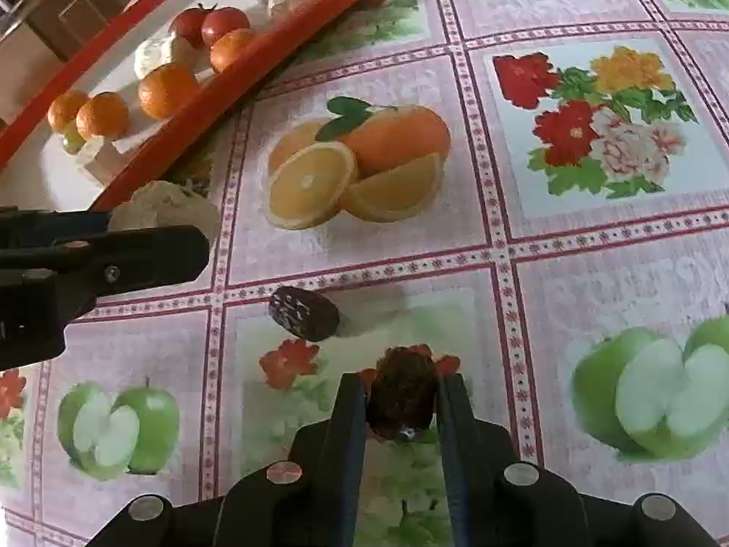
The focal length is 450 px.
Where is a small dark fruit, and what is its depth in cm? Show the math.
Location: (303, 312)
Endpoints: (297, 336), (309, 291)
Span in the image = sqrt((309 - 297)**2 + (336 - 291)**2) = 47 px
Real span ~ 1.7 cm
Depth = focal length * real span / span in the image = 450 * 1.7 / 47 = 16.3 cm
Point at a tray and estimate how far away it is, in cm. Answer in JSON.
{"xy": [29, 169], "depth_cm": 26.5}
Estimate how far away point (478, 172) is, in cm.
18.2
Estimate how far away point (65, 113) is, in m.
0.24
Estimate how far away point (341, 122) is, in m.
0.21
